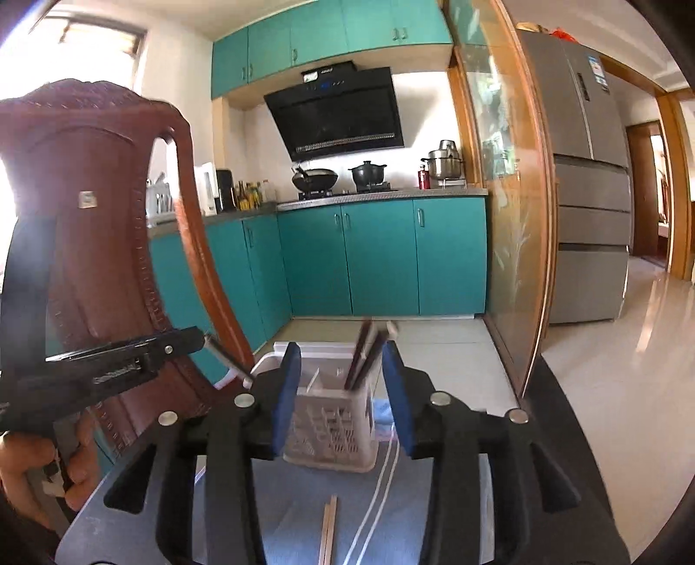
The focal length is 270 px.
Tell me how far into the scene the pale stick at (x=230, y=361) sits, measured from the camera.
0.269 m.
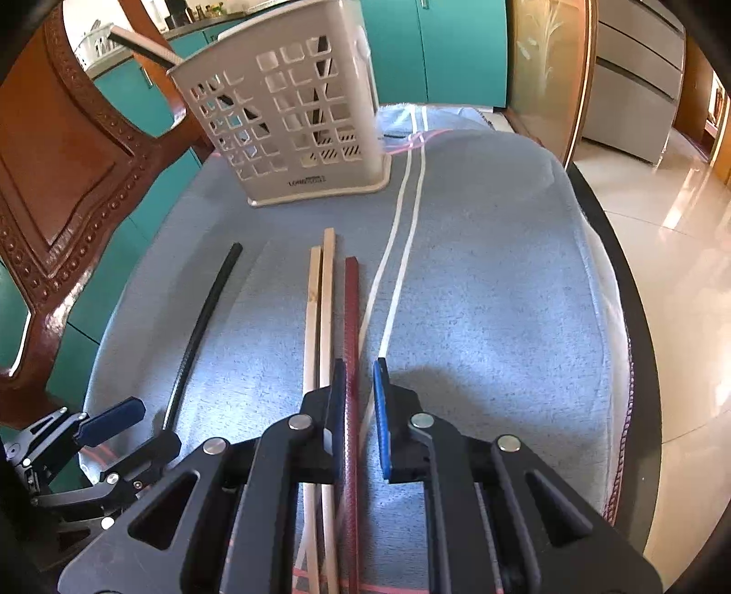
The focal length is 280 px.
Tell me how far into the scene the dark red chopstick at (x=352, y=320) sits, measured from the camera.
0.152 m.
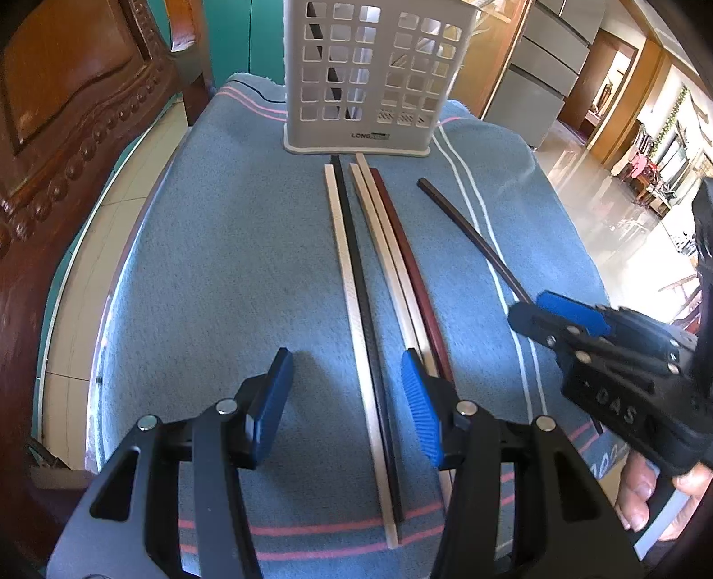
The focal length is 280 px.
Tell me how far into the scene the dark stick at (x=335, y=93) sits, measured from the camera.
0.169 m.
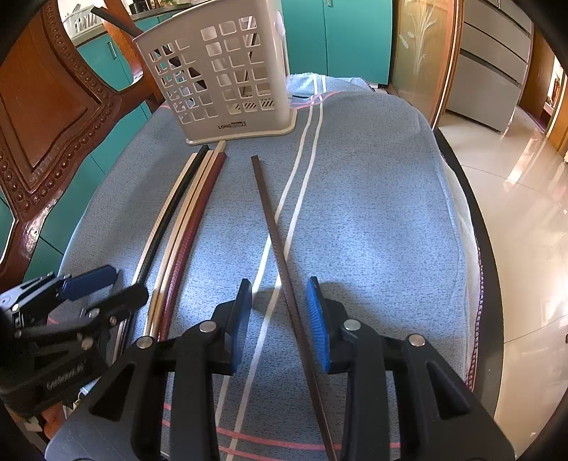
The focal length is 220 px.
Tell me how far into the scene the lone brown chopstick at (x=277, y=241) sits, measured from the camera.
0.144 m.
